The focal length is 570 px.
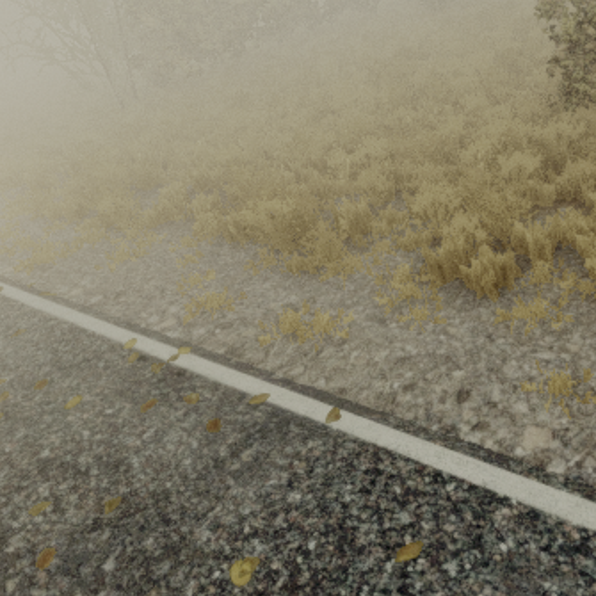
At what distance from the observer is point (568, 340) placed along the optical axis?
4.31 metres

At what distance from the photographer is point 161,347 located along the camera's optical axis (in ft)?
19.0

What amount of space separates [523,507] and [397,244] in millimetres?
3468

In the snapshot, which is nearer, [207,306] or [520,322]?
[520,322]

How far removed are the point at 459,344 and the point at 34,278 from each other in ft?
20.5

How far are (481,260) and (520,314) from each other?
607 millimetres

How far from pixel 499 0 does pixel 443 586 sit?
69.2 ft

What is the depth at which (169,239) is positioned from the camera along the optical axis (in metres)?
8.40

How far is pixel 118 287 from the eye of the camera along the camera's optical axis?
7.55 metres

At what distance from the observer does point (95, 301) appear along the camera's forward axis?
24.0 ft

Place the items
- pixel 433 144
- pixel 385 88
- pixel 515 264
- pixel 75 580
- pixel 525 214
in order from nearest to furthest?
1. pixel 75 580
2. pixel 515 264
3. pixel 525 214
4. pixel 433 144
5. pixel 385 88

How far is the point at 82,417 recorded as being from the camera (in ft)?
17.0

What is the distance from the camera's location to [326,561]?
11.1 ft

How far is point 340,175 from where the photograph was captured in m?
8.17

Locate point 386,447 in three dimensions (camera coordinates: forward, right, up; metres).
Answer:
(3.90, 0.60, -0.94)

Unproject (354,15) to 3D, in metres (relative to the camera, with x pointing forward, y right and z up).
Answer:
(23.60, 2.49, 12.65)

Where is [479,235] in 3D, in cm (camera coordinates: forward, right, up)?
(531, 176, 60)

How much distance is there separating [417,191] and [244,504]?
4593 millimetres

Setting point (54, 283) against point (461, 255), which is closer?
point (461, 255)

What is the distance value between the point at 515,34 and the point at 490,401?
12416 millimetres

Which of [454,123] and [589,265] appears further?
[454,123]

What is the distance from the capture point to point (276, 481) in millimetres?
3957

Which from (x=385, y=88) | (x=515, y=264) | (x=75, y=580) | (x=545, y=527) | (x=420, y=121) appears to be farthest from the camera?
(x=385, y=88)
